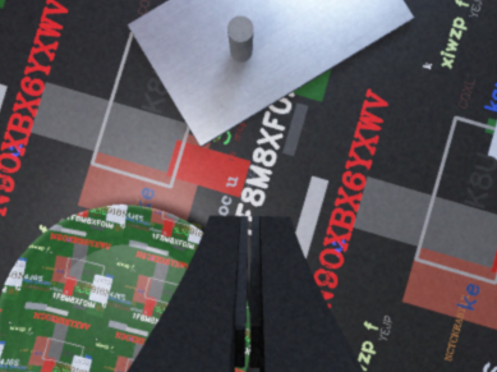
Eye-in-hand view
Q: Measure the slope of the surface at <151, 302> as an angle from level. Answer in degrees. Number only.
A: 0
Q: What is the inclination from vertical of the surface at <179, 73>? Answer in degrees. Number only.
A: 90
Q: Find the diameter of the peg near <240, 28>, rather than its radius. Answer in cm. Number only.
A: 1.9
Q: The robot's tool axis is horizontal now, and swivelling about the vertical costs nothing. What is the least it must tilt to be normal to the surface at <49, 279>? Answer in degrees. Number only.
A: 67
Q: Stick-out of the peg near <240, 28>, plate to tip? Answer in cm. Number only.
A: 6.1
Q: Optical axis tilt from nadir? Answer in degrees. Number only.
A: 2
